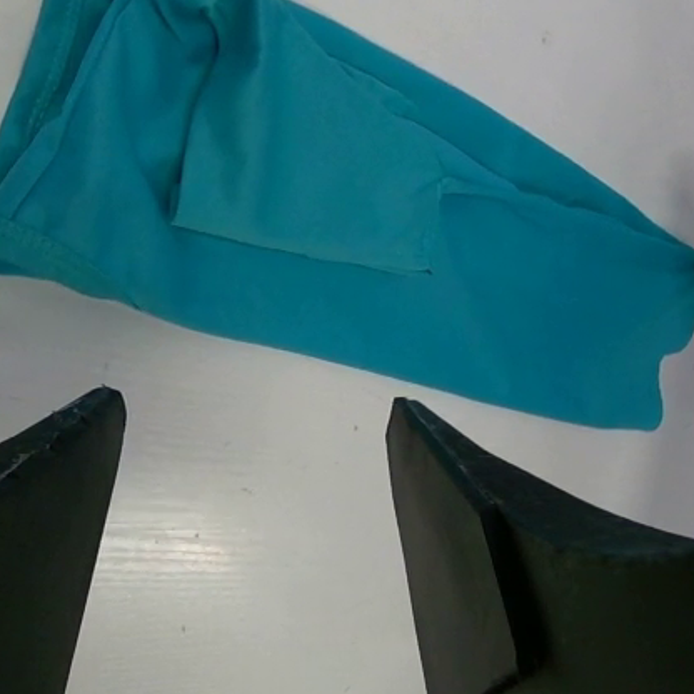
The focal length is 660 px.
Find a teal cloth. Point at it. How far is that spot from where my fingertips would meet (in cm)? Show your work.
Where the fingertips would meet: at (251, 410), depth ~ 14.9 cm
Teal cloth: at (217, 162), depth ~ 25.5 cm
Ahead = object depth - fingertip depth = 25.5 - 14.9 = 10.6 cm
Right of the fingertips ~ -1.8 cm
Down from the fingertips ~ -8.4 cm
Distance = sqrt(ahead**2 + right**2 + down**2) = sqrt(10.6**2 + (-1.8)**2 + (-8.4)**2) = 13.6 cm
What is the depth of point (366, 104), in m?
0.296
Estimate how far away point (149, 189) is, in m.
0.251
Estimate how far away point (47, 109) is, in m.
0.240
